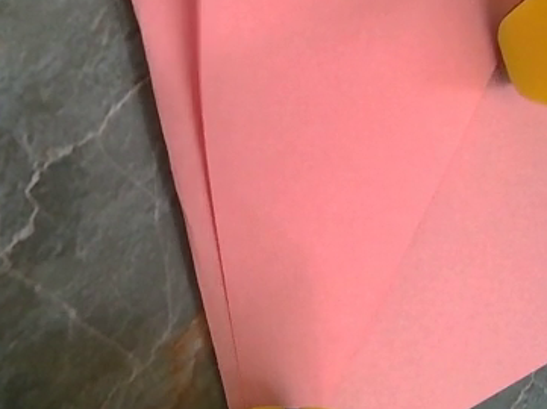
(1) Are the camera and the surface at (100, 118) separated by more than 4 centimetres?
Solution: yes
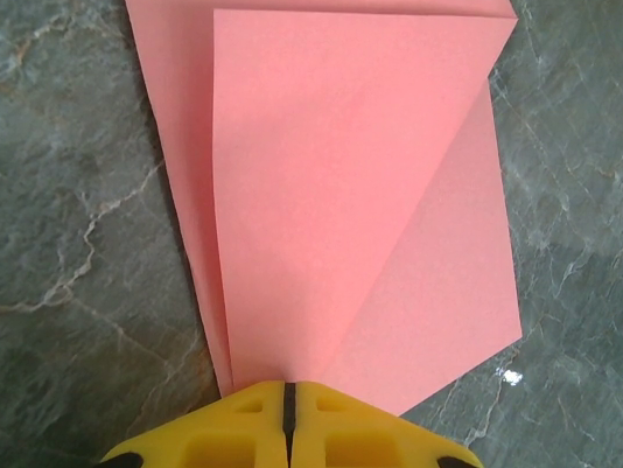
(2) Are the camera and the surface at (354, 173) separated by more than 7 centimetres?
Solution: yes
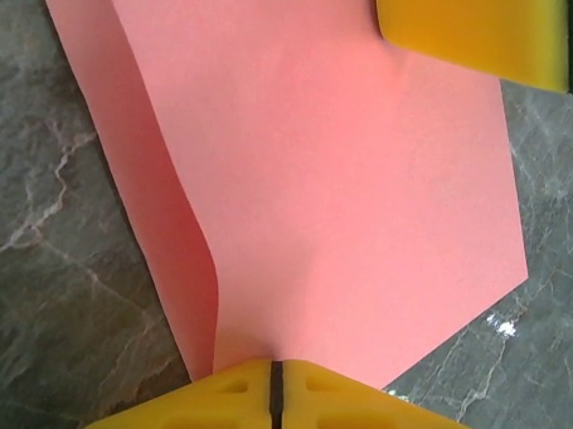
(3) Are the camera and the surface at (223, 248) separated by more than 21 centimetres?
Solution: no
